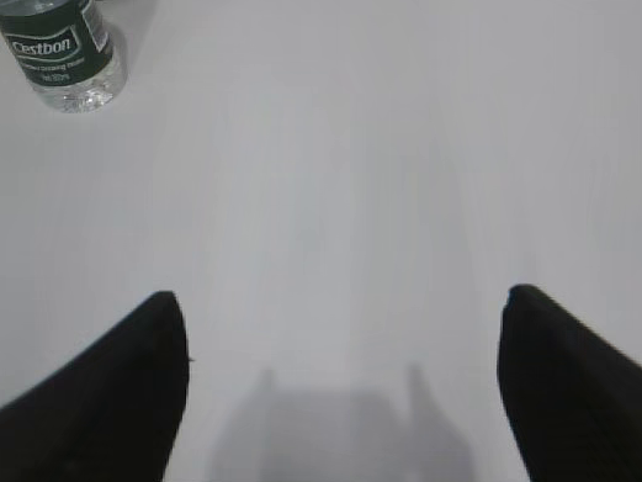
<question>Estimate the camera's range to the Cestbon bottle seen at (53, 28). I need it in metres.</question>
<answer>That's 0.335 metres.</answer>
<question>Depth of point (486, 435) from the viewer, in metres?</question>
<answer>The depth is 0.263 metres.</answer>
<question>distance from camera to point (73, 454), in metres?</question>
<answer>Approximately 0.077 metres.</answer>
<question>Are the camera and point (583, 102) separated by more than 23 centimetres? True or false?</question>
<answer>True.</answer>
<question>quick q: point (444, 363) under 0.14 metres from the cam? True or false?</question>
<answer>False.</answer>
